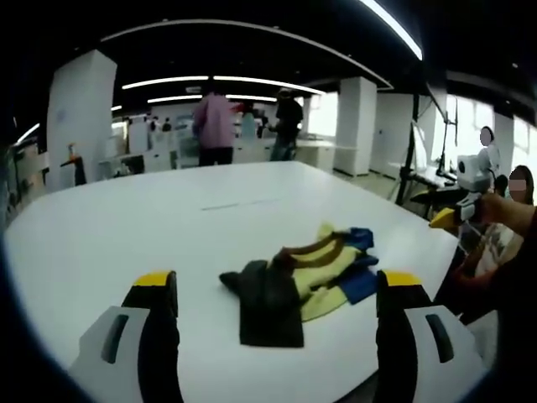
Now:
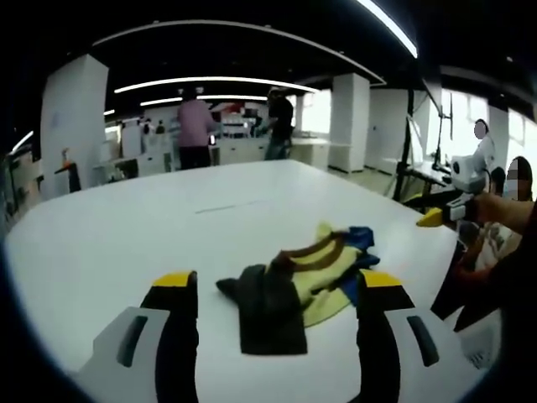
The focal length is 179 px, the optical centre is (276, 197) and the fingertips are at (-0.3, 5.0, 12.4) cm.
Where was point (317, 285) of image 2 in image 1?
[316, 282]
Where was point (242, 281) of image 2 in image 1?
[245, 275]
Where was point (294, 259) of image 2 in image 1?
[295, 256]
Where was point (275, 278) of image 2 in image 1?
[276, 273]
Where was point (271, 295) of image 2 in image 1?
[271, 290]
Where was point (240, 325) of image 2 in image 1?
[240, 317]
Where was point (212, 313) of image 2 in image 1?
[214, 306]
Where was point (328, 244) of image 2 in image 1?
[328, 243]
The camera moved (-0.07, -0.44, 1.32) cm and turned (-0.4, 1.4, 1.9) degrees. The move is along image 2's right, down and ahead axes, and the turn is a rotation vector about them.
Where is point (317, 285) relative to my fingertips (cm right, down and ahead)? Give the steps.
Match in image 1: (316, 282)
Lens distortion: too large to triangulate
Depth ≈ 25.1 cm
Right of the camera ≈ 6.5 cm
Down from the camera ≈ 13.9 cm
Offset = (right, down, depth) - fingertips = (6.5, 13.9, 25.1) - (-0.3, 5.0, 12.4) = (6.8, 8.9, 12.7) cm
Between the fingers? no
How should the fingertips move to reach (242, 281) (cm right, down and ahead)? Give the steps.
Match in image 1: (245, 275)
Lens distortion: small
With the camera's turn undone = (245, 275) rotated by (0.4, -1.4, -1.9) degrees = (243, 275)
Shift in y = 275 - 281 = -6 px, too small to triangulate
Depth ≈ 24.6 cm
Right of the camera ≈ -5.1 cm
Down from the camera ≈ 12.8 cm
Offset = (right, down, depth) - fingertips = (-5.1, 12.8, 24.6) - (-0.3, 5.0, 12.4) = (-4.8, 7.8, 12.2) cm
Between the fingers? no
